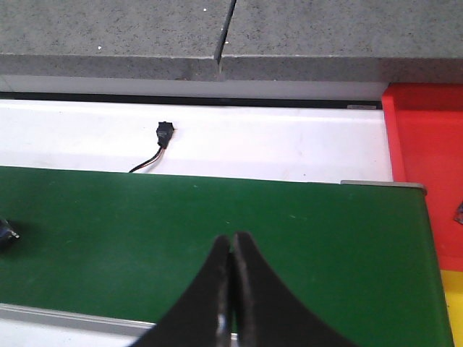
If a hook dragged the yellow tray at (457, 318) horizontally until it reached the nearer side edge of the picture, would it move right or left? Answer: Right
To shove the yellow tray at (457, 318) toward the middle of the image, which side of it do you press on, left or right? Answer: Right
Which side should I shove the red tray at (427, 165) from, right or left, so it slides out of the frame across the closer side edge? Answer: Left
